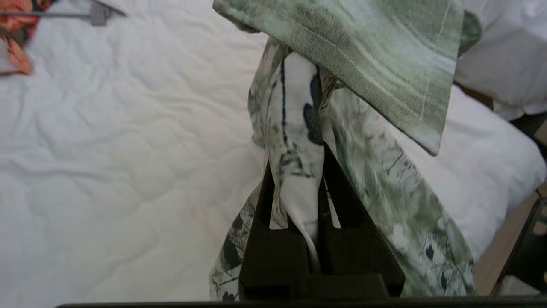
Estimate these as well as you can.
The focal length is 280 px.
pixel [236, 168] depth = 18 in
orange floral garment (x, y) = [16, 30]
pixel [110, 286] z distance from camera = 15 in
